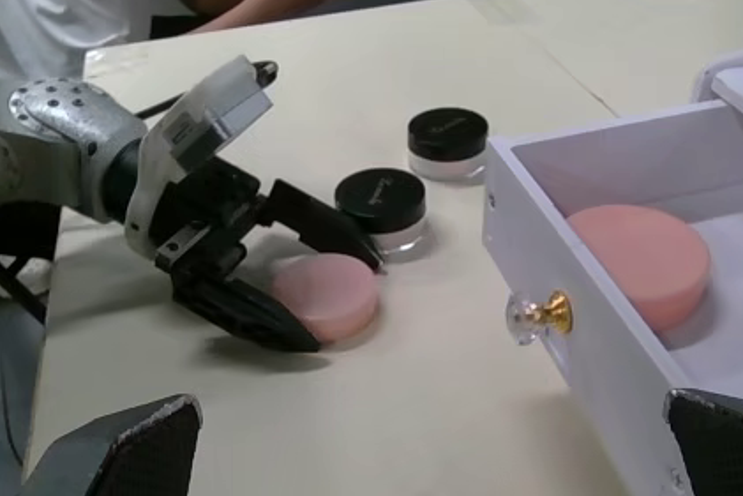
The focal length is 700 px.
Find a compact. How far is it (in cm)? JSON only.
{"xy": [383, 198], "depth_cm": 38.9}
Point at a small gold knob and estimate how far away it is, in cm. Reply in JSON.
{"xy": [528, 318], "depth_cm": 21.2}
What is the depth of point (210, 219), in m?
0.332
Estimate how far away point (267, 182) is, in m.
0.451
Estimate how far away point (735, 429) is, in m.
0.084
